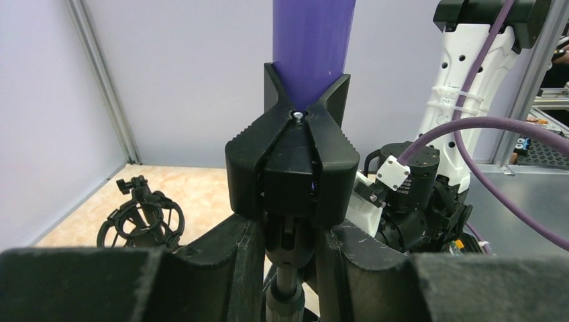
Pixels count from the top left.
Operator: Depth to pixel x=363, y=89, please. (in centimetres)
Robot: roughly 70.1cm
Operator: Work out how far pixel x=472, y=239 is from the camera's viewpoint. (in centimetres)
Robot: roughly 51.5cm
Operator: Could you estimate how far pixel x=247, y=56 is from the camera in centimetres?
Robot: roughly 69.5cm
